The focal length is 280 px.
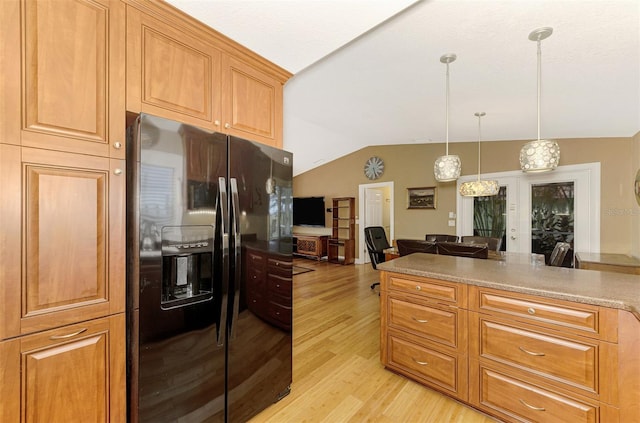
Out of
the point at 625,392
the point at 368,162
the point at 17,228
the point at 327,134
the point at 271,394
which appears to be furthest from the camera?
the point at 368,162

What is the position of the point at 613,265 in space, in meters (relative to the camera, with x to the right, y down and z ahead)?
(3.55, 0.65, 3.39)

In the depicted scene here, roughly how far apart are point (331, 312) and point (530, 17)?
3.28 metres

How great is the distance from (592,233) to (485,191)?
74.1 inches

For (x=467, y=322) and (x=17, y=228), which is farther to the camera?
(x=467, y=322)

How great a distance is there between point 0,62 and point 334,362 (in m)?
2.63

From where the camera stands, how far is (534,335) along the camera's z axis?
1.58 meters

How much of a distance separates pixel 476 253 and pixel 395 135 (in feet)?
8.81

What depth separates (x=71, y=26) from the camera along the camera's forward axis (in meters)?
1.14

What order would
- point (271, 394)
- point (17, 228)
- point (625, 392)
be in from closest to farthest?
point (17, 228) < point (625, 392) < point (271, 394)

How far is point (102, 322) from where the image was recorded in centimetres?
121

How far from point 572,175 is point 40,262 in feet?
19.2

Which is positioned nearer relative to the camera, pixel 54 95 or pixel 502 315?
pixel 54 95

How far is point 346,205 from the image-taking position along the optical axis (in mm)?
7148

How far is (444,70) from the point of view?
7.64ft

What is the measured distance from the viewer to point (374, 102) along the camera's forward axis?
10.7 ft

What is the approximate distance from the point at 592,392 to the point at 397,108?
299cm

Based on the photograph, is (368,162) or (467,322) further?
(368,162)

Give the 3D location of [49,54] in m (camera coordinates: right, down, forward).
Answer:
(-1.05, -0.61, 1.09)

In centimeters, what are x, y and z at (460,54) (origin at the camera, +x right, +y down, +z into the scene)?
(104, -116, 207)

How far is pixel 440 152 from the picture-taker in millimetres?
5578

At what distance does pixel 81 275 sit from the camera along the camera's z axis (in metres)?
1.16

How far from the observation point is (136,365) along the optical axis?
1.25 m
